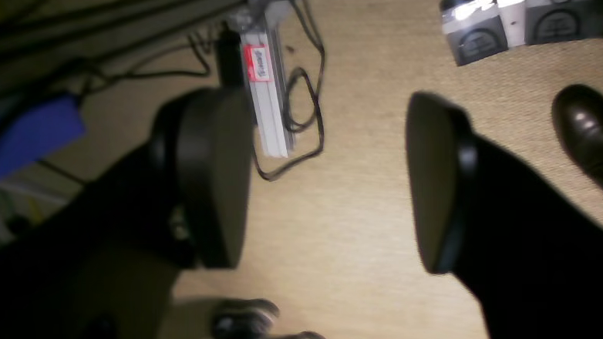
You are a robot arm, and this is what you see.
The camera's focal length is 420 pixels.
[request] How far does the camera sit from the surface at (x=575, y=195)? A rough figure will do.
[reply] Somewhere near 838 mm.
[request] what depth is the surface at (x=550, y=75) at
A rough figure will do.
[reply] It's 738 mm away.
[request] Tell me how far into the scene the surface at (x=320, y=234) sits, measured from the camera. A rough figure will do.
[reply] Roughly 1094 mm from the viewpoint.
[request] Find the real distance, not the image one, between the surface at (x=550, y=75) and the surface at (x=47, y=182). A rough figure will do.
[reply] Roughly 1325 mm in a straight line.
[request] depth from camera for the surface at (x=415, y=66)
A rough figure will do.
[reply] Maybe 802 mm.
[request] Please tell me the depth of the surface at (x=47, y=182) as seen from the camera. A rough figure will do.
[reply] Estimated at 1278 mm.
